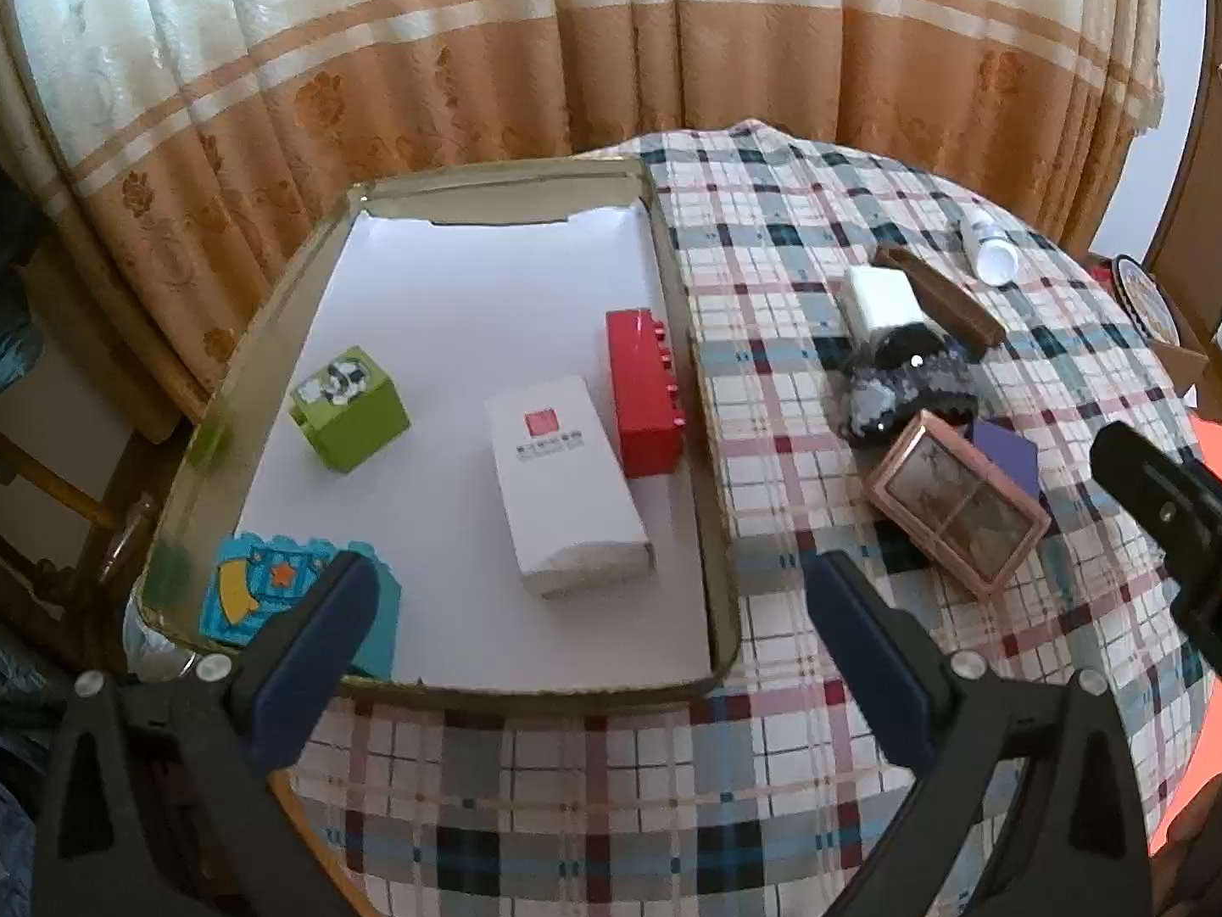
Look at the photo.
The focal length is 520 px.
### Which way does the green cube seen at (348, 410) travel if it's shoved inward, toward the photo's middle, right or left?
right

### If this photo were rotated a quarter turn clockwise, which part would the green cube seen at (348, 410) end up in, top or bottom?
top

